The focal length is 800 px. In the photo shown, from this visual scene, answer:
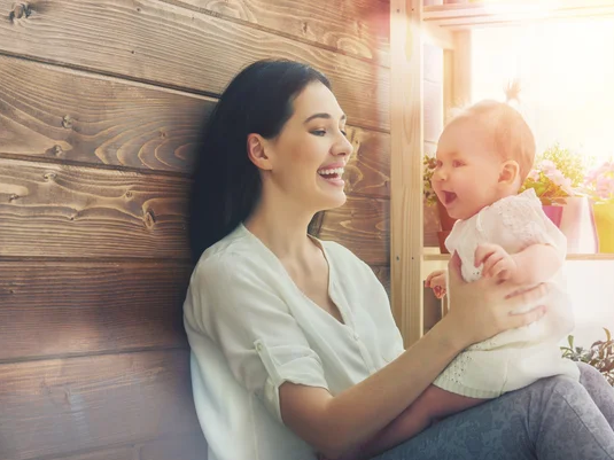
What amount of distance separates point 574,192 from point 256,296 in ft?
3.46

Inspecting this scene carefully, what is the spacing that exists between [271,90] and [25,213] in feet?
1.80

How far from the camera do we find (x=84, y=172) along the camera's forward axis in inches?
55.4

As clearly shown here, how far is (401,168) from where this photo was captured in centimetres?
212

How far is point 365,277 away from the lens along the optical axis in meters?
1.85

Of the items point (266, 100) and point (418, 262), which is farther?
point (418, 262)

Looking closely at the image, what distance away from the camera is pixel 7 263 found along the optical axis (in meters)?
1.29

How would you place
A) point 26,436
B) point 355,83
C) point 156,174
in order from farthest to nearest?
point 355,83 → point 156,174 → point 26,436

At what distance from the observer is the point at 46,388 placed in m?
1.34

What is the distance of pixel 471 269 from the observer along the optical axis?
4.98 ft

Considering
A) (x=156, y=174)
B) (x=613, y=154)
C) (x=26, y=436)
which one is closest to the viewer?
(x=26, y=436)

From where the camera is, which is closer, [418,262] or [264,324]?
[264,324]

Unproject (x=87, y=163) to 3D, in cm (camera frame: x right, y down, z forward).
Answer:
(-39, -12, 141)

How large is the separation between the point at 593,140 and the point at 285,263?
4.54 feet

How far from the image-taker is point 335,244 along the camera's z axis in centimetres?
186

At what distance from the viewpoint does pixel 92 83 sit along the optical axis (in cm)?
142

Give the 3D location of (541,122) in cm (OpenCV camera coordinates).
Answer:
(76, -35, 259)

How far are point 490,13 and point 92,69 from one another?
113cm

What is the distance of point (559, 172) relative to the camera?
211 centimetres

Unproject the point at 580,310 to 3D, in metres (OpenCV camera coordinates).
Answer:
(0.89, 0.26, 2.61)

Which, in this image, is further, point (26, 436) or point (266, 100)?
point (266, 100)

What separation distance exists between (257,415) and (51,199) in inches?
21.4

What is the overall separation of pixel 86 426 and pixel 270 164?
610mm
